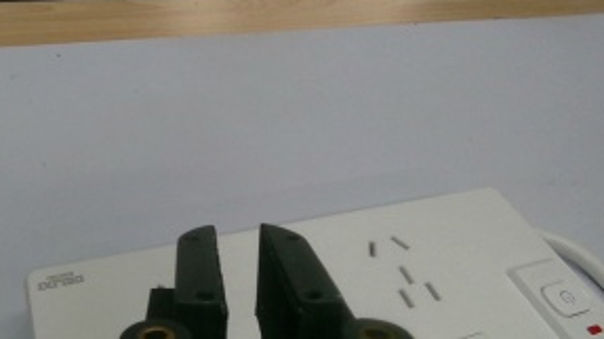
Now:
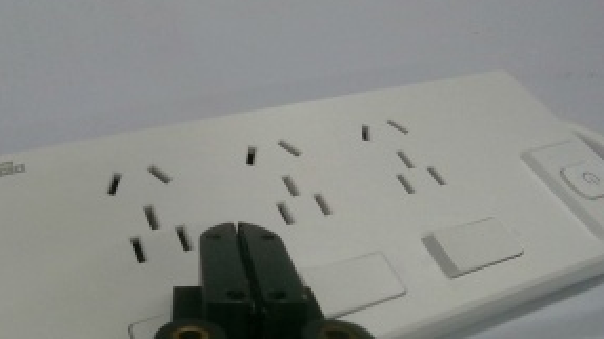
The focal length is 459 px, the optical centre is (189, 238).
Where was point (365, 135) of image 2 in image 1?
[371, 251]
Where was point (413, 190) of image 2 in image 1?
[413, 305]
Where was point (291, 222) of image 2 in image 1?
hidden
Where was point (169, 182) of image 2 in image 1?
hidden
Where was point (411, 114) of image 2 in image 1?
[411, 231]
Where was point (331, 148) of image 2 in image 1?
[342, 263]
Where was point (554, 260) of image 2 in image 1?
out of view
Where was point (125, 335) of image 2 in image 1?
out of view
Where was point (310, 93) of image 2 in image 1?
[322, 198]
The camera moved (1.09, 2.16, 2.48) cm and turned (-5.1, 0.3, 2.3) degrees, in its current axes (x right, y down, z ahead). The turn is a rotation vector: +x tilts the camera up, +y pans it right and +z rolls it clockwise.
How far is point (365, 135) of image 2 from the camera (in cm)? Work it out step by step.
Same point in image 1: (371, 251)
Lens distortion: small
Without the rotation = (371, 251) rotated by (5.1, -0.3, -2.3) degrees = (368, 203)
Disparity in y = 203 - 135 = 68 px
Pixels from centre = 203 - 238 = -35 px
Depth = (focal length * move down - pixels from centre * move ahead) / disparity = (459 * 2.16 - (-35) * 2.48) / 68 = (991.44 - (-86.8)) / 68 = 1078.24 / 68 = 15.9 cm
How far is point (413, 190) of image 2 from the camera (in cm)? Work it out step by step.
Same point in image 1: (413, 305)
Lens distortion: small
Without the rotation = (413, 305) rotated by (5.1, -0.3, -2.3) degrees = (410, 255)
Disparity in y = 255 - 190 = 65 px
Pixels from centre = 255 - 238 = 17 px
Depth = (focal length * move down - pixels from centre * move ahead) / disparity = (459 * 2.16 - 17 * 2.48) / 65 = (991.44 - 42.16) / 65 = 949.28 / 65 = 14.6 cm
